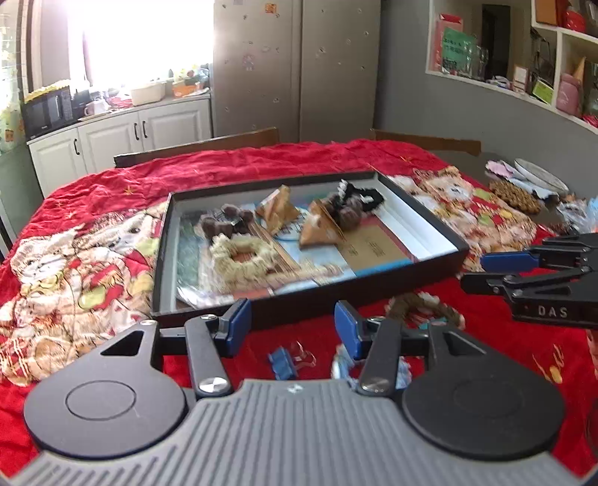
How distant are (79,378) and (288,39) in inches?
58.26

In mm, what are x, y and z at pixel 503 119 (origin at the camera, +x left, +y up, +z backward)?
(-806, 460, -784)

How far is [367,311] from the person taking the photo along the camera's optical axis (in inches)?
9.67

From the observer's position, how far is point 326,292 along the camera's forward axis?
0.732 feet

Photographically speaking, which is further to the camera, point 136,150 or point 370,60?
point 136,150

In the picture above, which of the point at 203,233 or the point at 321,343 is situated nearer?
the point at 321,343

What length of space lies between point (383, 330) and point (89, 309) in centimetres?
28.6

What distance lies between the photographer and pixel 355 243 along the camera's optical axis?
32.5 centimetres

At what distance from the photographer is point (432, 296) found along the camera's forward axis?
0.26 m

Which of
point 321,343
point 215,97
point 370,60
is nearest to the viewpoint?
point 321,343

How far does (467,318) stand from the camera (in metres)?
0.23

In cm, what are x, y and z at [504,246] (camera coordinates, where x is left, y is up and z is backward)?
(-31.5, -1.4, -33.4)

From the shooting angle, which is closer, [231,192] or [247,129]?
[231,192]

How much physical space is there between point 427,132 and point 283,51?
2.705ft

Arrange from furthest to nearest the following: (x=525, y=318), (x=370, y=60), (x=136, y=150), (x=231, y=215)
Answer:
(x=136, y=150)
(x=370, y=60)
(x=231, y=215)
(x=525, y=318)

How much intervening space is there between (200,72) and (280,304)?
1.85m

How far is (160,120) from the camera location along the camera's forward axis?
1.46 m

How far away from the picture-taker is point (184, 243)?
31.3cm

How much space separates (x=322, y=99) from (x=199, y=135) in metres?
0.79

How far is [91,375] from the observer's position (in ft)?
0.17

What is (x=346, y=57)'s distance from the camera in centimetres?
125.6

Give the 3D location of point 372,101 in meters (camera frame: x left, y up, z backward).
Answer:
(-0.447, 0.793, -1.443)

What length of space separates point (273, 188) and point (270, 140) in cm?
37.8
